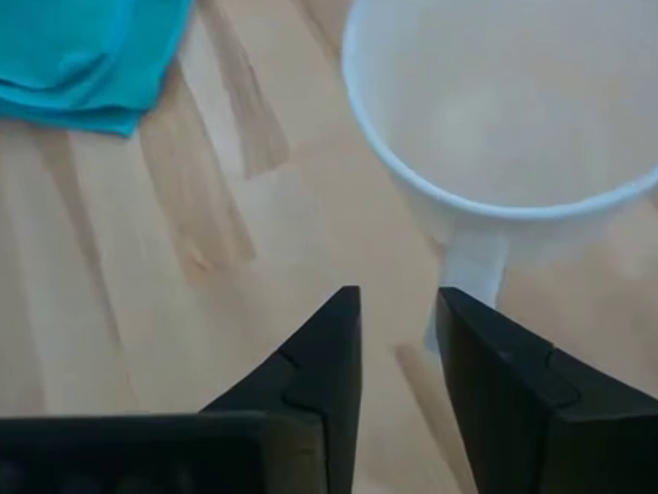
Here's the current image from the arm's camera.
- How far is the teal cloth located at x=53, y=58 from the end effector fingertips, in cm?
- Approximately 35.0 cm.
